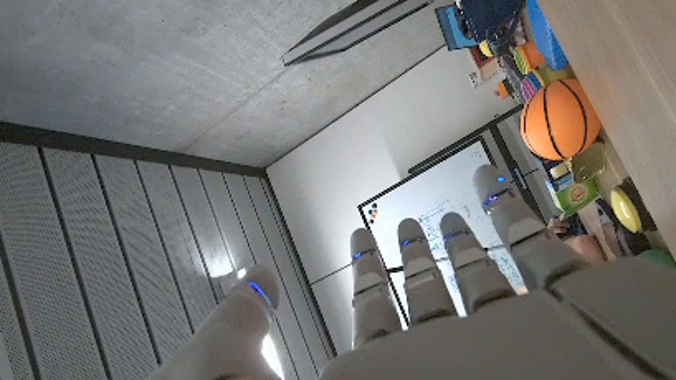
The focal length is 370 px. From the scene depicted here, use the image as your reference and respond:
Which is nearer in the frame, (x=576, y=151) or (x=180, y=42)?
(x=576, y=151)

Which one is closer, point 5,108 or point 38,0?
point 38,0

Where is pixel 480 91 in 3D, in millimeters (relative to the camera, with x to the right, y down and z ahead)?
(869, -540, 2252)

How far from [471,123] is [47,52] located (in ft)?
6.615

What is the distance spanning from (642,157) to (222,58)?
1.535m

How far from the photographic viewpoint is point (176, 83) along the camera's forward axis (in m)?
1.616

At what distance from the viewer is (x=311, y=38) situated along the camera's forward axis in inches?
33.95

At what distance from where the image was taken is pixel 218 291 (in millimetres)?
1875

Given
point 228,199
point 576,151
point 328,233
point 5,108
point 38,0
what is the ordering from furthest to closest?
point 328,233 → point 228,199 → point 5,108 → point 38,0 → point 576,151

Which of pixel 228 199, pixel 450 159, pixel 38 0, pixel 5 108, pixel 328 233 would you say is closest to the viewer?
pixel 38 0

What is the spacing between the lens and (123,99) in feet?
5.145

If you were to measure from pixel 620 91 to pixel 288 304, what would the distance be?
2.161 metres

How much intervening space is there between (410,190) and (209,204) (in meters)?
1.156

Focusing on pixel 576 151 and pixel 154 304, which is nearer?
pixel 576 151

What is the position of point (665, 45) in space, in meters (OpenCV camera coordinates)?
(0.249, -0.100, 0.278)

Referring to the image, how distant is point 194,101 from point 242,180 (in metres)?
0.796

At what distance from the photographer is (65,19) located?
46.24 inches

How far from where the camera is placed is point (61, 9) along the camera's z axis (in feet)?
3.756

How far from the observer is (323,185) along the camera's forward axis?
2.630 m

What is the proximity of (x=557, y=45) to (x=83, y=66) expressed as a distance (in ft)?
4.750

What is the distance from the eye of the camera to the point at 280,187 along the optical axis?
2.775m

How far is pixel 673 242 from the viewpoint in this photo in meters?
0.405

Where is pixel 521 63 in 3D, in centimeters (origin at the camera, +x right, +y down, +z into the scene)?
(37.0, -23.0, 74.6)
